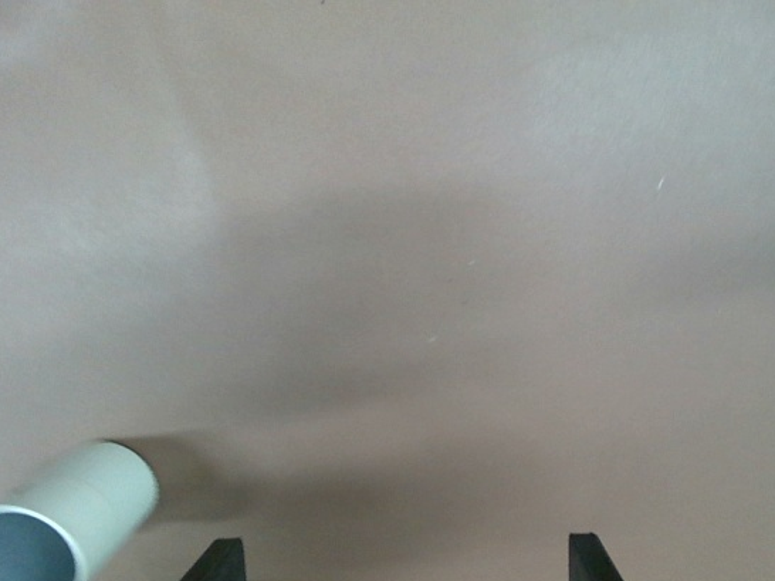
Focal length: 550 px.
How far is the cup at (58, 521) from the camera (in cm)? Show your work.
True size ≈ 7.1 cm
Edge pixels: (21, 490), (105, 562)
Size in the image = √((105 - 21)² + (562 - 490)²) = 111 px
Depth = focal length · true size / size in the image = 550 · 7.1 / 111 = 35.2 cm
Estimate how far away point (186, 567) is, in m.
0.469
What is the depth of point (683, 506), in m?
0.422
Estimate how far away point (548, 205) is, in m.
0.359
